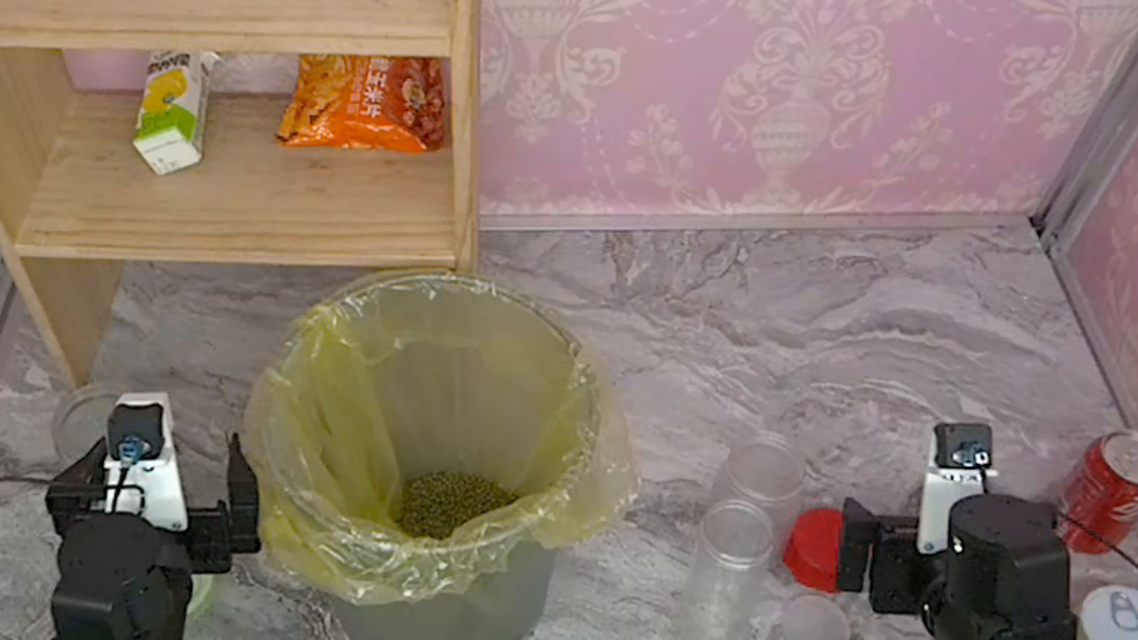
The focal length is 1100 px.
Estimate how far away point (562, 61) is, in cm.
109.4
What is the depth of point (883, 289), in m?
1.176
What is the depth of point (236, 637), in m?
0.926
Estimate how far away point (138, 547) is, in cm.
63.5
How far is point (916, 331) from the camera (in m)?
1.136
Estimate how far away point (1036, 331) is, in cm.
113.5
